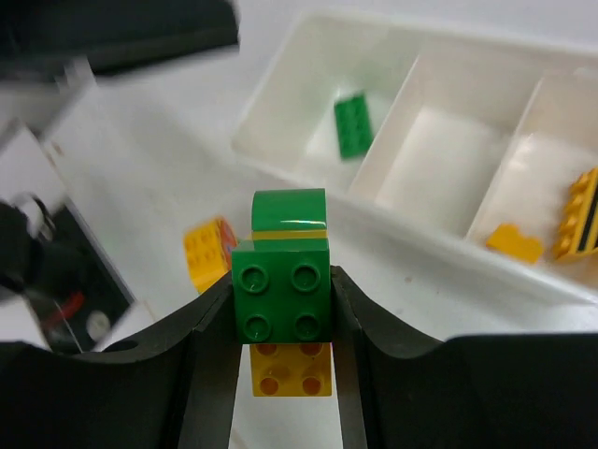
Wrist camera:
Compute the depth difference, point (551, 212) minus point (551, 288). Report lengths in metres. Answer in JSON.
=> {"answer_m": 0.088}
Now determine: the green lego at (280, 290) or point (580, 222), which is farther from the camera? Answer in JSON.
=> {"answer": "point (580, 222)"}
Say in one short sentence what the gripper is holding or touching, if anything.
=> The gripper is holding green and yellow toy bricks between its black fingers.
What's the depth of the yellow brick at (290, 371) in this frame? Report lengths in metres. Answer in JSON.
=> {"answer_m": 0.135}
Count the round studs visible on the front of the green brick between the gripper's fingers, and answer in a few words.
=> Four studs
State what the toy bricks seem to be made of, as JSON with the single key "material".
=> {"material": "plastic"}
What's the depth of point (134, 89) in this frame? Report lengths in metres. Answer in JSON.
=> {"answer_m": 0.500}
